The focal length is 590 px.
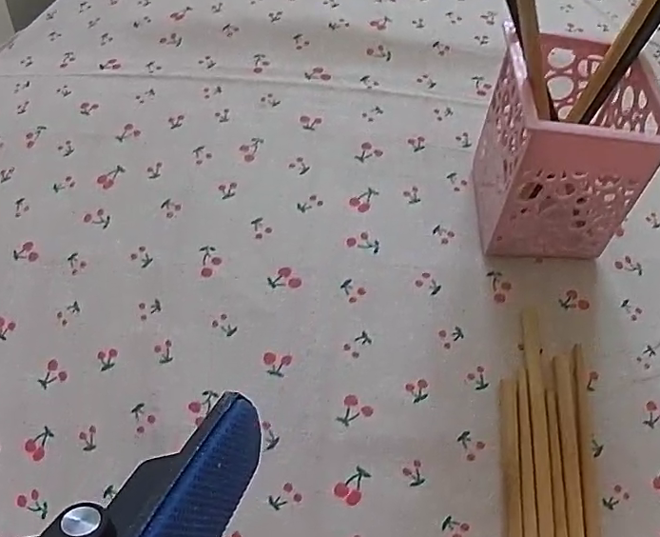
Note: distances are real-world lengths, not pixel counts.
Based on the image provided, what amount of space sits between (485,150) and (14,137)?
30.5cm

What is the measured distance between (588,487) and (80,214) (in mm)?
302

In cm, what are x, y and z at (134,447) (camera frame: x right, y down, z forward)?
(-9.4, 8.0, 25.3)

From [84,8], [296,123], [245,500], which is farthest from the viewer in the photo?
[84,8]

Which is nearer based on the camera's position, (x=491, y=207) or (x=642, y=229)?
(x=491, y=207)

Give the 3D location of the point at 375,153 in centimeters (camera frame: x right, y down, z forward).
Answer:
(2.6, -6.8, 34.5)

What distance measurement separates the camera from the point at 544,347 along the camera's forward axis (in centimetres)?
28.1

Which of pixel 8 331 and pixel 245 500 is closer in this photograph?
pixel 245 500

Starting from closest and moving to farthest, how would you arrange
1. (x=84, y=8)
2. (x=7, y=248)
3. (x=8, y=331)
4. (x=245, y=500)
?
1. (x=245, y=500)
2. (x=8, y=331)
3. (x=7, y=248)
4. (x=84, y=8)

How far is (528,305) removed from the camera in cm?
29.4

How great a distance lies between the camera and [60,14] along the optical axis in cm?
42.1

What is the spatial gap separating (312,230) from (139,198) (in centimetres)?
10.4

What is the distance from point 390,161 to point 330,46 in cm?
10.8

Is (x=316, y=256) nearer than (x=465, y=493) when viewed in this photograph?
No

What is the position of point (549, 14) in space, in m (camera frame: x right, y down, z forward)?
(0.170, -0.208, 0.421)

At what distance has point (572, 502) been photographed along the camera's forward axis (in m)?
0.23

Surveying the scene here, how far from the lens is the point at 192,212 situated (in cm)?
32.0

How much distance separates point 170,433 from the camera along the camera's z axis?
10.12 inches

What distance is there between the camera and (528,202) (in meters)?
0.27

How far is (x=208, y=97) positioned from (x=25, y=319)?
17.9 centimetres

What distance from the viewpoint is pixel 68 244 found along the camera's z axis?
1.010 ft

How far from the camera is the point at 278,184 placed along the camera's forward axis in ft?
1.08

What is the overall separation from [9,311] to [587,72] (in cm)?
33.3
